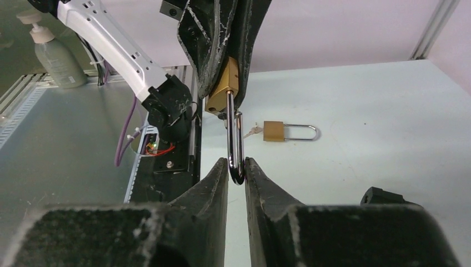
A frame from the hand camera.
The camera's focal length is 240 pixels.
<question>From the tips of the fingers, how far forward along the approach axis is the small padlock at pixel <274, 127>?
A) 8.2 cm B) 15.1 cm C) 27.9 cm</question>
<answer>C</answer>
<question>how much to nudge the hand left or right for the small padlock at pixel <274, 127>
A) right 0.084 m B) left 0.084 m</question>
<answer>A</answer>
